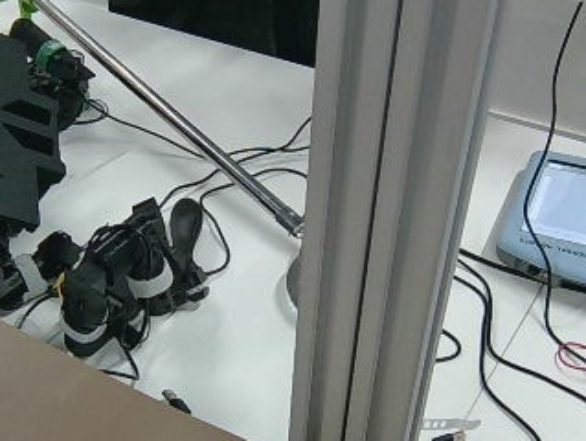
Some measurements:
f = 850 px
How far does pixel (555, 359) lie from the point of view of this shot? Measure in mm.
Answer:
753
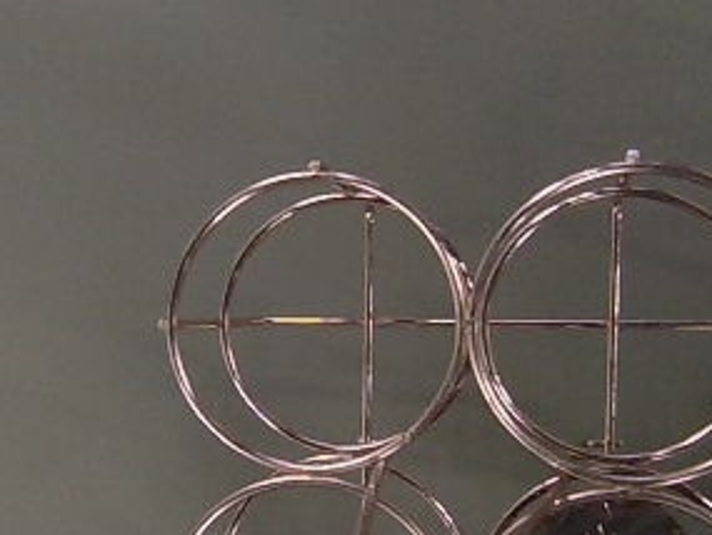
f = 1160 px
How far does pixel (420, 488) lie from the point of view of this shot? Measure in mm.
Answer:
512
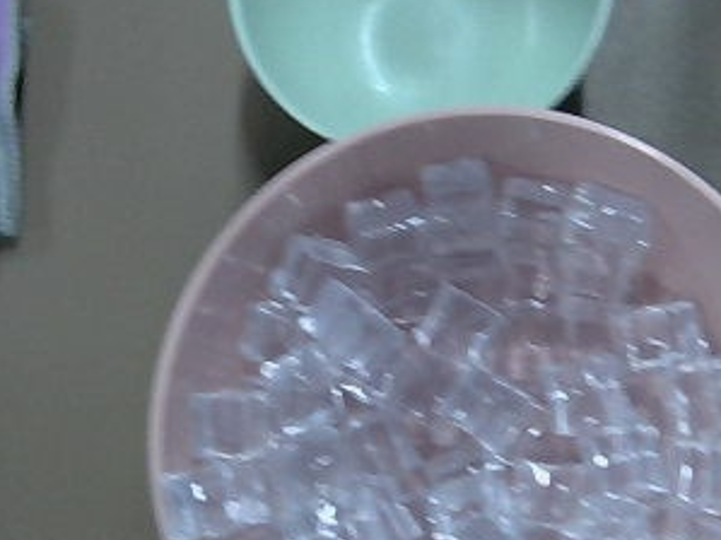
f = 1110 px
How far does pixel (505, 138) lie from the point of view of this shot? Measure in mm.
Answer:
354
